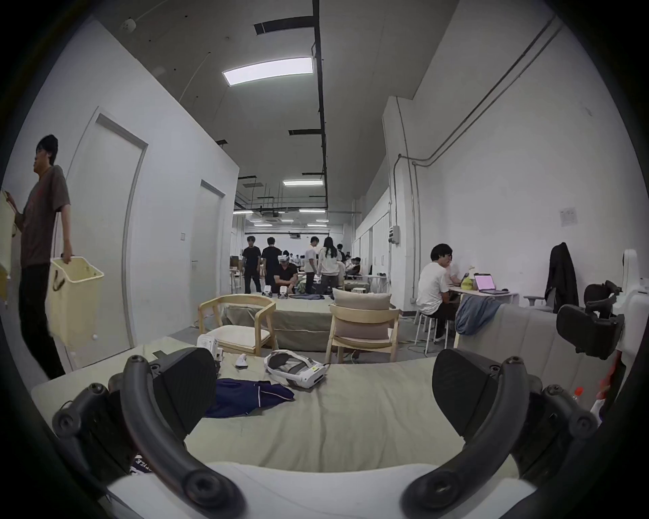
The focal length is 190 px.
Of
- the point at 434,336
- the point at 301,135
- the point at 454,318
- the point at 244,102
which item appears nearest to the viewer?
the point at 454,318

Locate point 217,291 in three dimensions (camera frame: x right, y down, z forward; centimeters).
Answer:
(-197.7, 57.2, 319.1)

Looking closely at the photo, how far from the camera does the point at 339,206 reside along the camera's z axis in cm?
884.5

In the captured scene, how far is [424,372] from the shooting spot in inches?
31.35

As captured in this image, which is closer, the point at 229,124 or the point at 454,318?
the point at 454,318

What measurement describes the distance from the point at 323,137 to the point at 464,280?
3739 mm

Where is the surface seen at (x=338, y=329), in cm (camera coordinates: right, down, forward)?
(10.7, 54.0, 144.0)

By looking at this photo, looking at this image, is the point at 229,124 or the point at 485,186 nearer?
the point at 485,186

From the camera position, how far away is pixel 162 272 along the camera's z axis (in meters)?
1.816

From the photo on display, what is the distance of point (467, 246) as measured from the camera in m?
2.377

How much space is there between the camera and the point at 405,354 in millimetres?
1895

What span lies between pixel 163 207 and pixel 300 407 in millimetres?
2509

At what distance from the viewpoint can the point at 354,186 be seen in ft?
28.306

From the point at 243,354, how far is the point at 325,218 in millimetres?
7519

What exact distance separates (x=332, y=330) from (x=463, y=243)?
8.100ft

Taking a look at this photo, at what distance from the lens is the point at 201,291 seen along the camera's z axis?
8.834ft

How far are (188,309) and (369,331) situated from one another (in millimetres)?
2532

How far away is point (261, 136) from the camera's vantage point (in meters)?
5.419

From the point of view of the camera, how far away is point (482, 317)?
0.709 meters

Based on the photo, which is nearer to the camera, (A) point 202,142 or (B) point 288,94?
(A) point 202,142

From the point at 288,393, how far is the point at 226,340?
31.15 inches

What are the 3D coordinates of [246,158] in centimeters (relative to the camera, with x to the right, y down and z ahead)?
(-318.3, -415.6, 674.9)

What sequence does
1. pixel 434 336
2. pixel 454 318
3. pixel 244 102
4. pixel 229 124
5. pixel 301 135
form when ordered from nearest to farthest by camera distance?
pixel 454 318, pixel 434 336, pixel 244 102, pixel 229 124, pixel 301 135
